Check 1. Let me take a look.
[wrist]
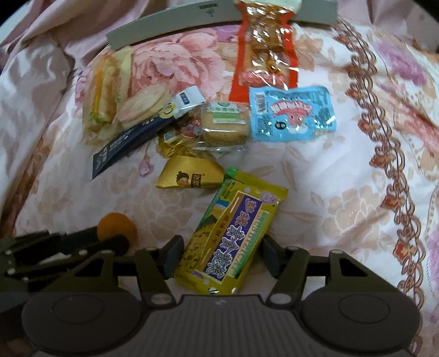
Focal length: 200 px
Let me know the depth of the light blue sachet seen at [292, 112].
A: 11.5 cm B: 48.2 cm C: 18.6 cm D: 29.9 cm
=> C
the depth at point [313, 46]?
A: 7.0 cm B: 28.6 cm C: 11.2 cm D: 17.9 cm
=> D
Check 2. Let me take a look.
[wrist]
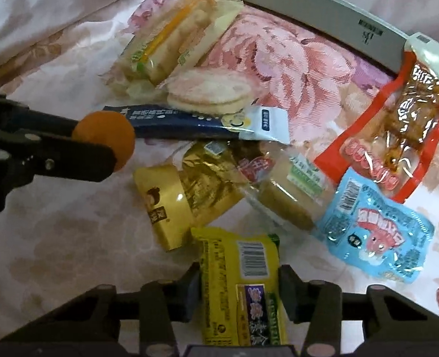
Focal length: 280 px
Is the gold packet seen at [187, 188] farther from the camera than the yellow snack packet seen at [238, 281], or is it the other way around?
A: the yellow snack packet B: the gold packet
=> B
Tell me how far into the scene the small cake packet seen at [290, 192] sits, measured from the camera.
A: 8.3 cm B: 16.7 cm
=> B
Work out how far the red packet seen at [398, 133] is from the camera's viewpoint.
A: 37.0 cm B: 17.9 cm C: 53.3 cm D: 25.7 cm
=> B
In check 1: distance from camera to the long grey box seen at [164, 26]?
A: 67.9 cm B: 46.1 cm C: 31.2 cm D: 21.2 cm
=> D
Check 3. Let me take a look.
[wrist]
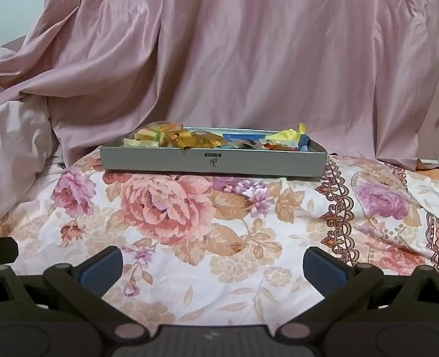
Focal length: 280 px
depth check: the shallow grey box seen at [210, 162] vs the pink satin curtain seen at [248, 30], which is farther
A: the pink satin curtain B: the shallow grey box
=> A
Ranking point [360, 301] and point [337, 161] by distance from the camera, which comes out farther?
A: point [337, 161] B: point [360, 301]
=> A
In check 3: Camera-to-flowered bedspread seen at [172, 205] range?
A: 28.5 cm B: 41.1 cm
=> B
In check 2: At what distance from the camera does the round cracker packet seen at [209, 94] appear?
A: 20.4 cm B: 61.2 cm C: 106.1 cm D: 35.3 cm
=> A
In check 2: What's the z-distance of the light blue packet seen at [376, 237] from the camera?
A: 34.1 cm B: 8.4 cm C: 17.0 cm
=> C
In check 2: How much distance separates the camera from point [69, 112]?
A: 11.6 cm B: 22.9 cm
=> B
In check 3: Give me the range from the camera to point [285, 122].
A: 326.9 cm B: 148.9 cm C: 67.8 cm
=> C
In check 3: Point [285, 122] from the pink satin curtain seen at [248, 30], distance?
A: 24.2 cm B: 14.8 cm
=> A
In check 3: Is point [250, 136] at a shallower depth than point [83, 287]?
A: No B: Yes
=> A
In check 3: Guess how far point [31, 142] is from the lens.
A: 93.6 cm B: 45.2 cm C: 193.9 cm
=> B
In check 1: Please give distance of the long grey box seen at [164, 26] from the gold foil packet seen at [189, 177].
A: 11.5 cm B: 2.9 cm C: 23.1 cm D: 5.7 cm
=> C
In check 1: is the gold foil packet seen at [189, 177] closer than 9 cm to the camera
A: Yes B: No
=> B
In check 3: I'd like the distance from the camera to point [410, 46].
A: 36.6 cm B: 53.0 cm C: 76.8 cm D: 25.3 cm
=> B
